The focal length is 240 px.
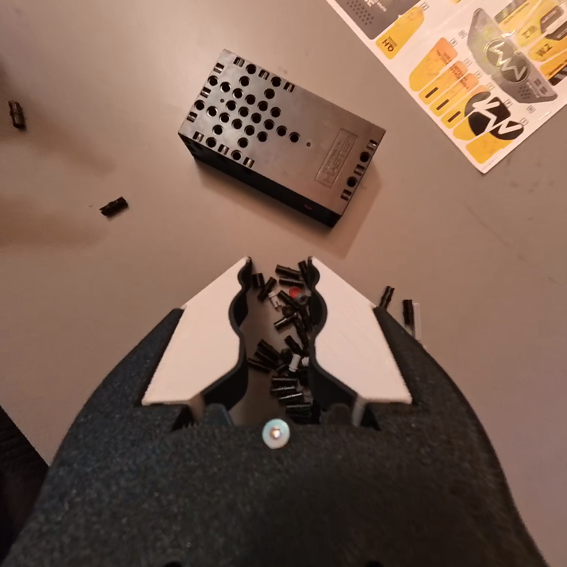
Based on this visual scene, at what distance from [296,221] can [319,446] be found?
0.431ft

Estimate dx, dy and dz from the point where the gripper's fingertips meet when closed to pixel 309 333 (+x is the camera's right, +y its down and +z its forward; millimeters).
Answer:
(17, 47, 0)

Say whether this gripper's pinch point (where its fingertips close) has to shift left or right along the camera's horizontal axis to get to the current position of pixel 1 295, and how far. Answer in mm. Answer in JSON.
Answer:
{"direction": "left", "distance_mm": 182}

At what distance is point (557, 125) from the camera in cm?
16.0

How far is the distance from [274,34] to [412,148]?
0.122 metres

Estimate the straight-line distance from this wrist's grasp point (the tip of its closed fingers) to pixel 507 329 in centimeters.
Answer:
15.2

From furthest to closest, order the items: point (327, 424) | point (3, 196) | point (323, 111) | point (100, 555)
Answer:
1. point (3, 196)
2. point (323, 111)
3. point (327, 424)
4. point (100, 555)

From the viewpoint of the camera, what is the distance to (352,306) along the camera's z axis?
9.6 centimetres

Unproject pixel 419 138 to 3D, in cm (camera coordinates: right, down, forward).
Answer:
(9.1, -9.7, 16.0)

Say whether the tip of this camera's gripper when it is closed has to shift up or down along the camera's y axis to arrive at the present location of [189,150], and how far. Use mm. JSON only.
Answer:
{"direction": "up", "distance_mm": 69}

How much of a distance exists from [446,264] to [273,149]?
0.430 ft

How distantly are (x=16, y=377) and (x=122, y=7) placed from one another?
25.5 cm

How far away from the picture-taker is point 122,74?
160 mm

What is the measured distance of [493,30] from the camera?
0.162 meters

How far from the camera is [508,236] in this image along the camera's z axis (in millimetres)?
157

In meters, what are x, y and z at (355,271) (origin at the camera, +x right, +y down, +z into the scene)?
(0.047, -0.008, 0.156)

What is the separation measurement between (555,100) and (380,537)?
0.265 metres

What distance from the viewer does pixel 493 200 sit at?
0.158m

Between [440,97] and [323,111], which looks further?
[440,97]

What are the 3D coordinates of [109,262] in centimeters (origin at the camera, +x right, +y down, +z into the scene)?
(-11.4, -1.3, 15.5)

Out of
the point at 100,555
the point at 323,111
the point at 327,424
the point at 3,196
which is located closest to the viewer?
the point at 100,555

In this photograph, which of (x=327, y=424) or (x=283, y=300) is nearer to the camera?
(x=327, y=424)

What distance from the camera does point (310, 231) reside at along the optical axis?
0.157 metres

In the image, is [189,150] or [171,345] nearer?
[171,345]

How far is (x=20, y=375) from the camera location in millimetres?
152

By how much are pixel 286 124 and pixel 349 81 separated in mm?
69

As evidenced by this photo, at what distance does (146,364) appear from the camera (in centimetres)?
7.2
